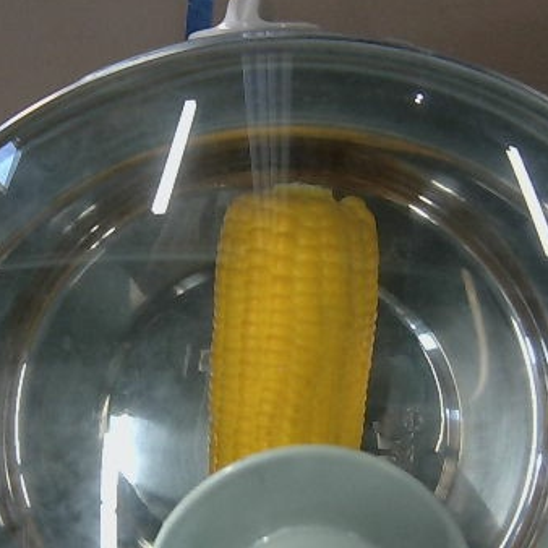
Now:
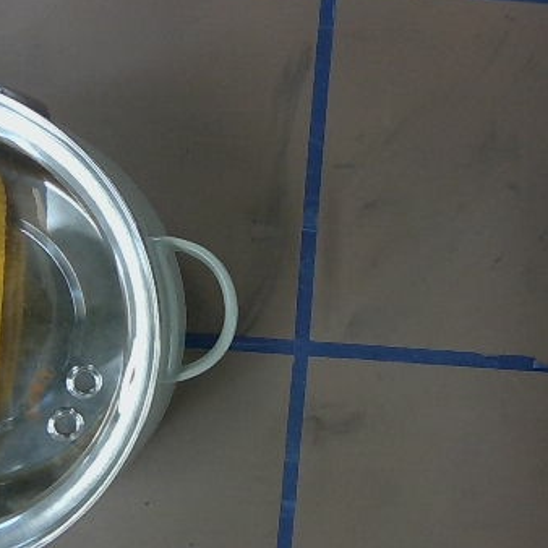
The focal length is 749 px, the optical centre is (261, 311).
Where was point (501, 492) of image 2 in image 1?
out of view
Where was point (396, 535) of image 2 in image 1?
out of view
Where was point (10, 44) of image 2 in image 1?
out of view
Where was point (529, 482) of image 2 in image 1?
out of view
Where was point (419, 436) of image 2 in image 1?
out of view
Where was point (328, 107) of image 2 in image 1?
out of view
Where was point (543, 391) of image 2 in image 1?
out of view
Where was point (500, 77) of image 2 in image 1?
out of view
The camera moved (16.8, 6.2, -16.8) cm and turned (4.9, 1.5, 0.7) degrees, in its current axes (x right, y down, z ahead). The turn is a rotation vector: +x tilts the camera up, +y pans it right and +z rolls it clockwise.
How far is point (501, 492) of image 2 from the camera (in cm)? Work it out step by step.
In image 1: out of view, so can't triangulate
Depth by eye ≈ 49.2 cm
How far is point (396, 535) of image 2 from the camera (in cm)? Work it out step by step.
In image 1: out of view, so can't triangulate
Depth by eye ≈ 49.2 cm
